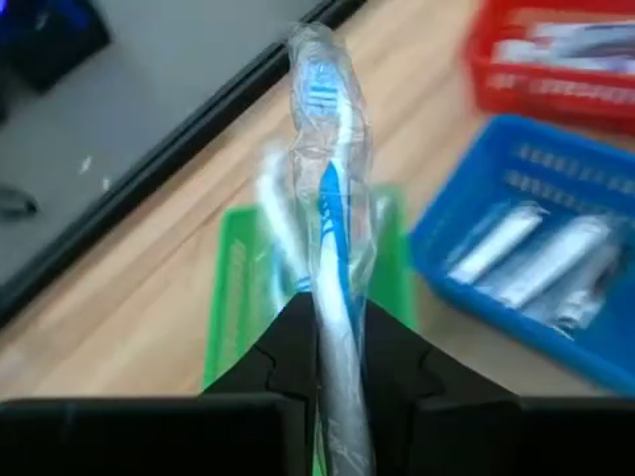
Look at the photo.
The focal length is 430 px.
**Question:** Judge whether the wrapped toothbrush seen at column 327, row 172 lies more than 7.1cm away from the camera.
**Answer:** Yes.

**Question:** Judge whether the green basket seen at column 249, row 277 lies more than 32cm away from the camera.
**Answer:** No.

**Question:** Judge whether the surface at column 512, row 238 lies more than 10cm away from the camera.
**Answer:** Yes.

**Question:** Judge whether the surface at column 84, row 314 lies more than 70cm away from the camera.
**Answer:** No.

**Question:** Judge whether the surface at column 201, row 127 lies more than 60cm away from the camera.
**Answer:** No.

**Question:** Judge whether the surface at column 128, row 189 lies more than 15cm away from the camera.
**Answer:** Yes.

